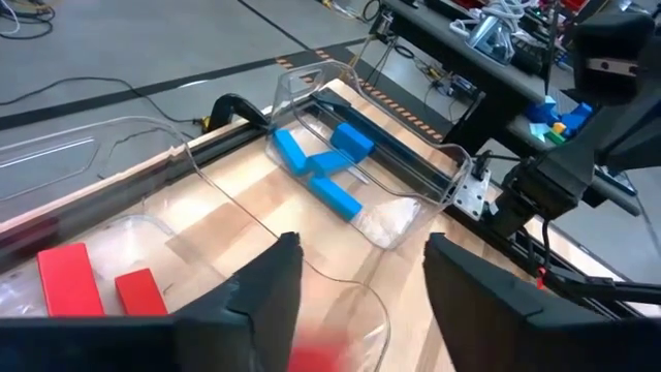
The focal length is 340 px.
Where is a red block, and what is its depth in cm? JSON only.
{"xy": [140, 299], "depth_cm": 25.4}
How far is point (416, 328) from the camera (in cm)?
36.3
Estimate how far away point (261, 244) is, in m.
0.355
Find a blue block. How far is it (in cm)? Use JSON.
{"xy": [336, 197], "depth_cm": 42.8}
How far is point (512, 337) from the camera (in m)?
0.061
